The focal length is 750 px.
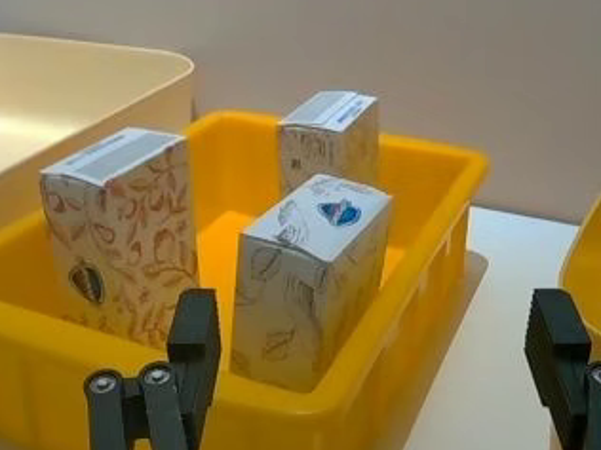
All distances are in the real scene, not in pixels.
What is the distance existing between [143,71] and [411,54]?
21.4 cm

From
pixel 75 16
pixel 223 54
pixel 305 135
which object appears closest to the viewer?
pixel 305 135

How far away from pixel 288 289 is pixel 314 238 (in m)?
0.020

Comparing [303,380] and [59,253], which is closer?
[303,380]

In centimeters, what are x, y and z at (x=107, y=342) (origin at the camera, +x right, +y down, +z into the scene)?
(-6.5, 3.9, 25.9)

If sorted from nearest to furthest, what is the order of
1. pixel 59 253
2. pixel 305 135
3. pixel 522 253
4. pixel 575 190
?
pixel 59 253
pixel 305 135
pixel 522 253
pixel 575 190

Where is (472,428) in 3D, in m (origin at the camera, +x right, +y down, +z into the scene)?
(0.076, 0.089, 0.332)

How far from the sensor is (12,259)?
1.087 feet

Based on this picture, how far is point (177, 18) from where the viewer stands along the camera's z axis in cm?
56.5

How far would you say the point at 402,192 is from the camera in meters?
0.434

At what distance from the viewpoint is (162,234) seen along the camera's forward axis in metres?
0.341

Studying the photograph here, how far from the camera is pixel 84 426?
28.5 centimetres

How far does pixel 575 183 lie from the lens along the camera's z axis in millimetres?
492

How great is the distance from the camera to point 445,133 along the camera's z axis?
1.689ft

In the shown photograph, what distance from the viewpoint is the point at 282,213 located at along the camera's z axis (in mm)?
272

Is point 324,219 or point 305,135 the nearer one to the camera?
point 324,219

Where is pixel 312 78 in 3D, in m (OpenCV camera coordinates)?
(0.009, -0.107, 0.540)

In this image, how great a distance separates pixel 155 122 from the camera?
0.499 meters

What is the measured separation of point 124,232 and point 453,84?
0.270 metres

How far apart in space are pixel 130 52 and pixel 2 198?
0.242m

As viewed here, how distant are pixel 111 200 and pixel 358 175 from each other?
134 mm

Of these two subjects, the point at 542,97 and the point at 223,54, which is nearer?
the point at 542,97

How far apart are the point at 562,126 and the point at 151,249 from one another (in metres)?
0.287
